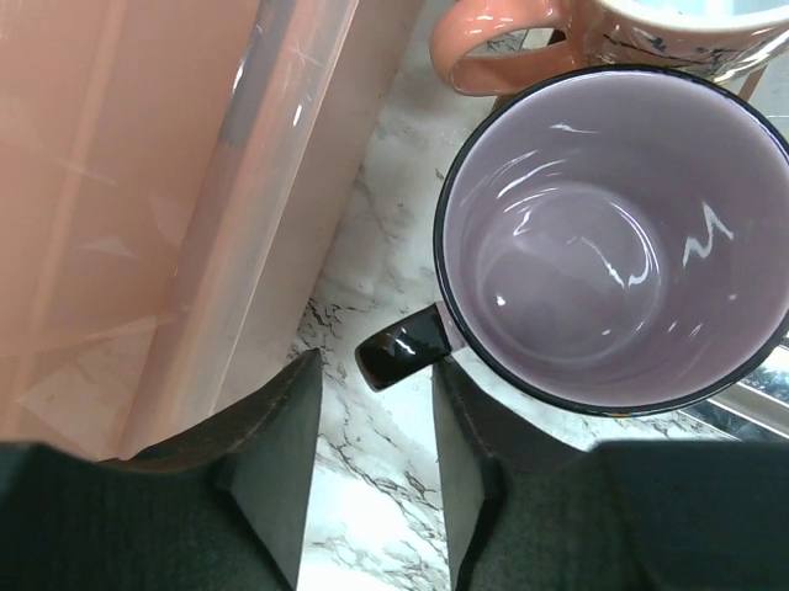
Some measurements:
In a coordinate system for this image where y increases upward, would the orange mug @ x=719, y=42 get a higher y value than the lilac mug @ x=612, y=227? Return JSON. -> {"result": "yes"}
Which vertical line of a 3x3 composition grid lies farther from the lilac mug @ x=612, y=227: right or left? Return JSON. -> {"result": "left"}
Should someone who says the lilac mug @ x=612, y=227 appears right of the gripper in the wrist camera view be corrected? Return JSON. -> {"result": "no"}
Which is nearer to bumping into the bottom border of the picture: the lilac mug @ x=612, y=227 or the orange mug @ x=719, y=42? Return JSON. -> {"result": "the lilac mug"}
